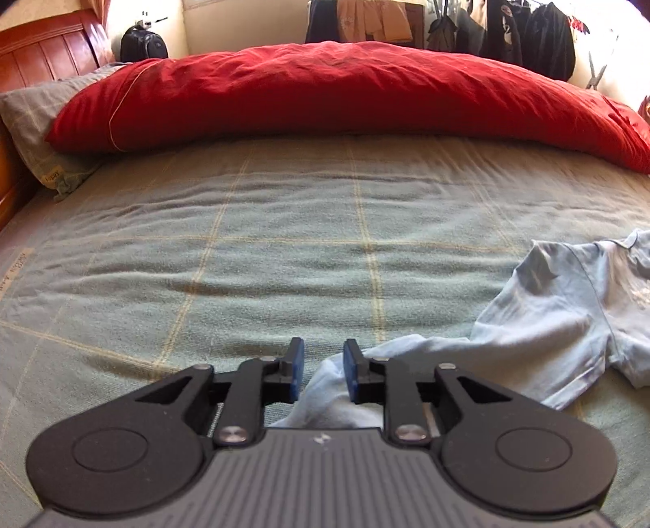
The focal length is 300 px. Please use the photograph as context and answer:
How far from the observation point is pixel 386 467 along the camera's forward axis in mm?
49

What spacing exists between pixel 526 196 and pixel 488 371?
0.32 meters

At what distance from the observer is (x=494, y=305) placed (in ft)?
0.74

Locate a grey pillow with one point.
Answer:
(36,121)

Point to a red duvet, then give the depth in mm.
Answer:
(345, 94), 437 mm

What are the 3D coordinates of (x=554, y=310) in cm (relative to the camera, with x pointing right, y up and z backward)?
(21.0, -3.3, -21.2)

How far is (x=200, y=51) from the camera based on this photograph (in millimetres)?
1631

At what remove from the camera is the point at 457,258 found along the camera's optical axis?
0.27m

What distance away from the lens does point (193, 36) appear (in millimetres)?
1544

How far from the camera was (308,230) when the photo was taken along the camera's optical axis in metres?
0.31

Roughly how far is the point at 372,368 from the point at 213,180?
382 mm

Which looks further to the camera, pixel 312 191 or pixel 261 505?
pixel 312 191

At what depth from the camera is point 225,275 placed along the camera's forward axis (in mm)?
263

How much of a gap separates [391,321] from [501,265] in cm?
13.8

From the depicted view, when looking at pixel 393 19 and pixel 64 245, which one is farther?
pixel 393 19

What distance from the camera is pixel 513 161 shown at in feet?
1.41

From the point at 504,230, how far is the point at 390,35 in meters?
1.45

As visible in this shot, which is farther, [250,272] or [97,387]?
[250,272]

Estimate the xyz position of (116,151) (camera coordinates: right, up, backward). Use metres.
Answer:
(-0.439, 0.263, -0.500)
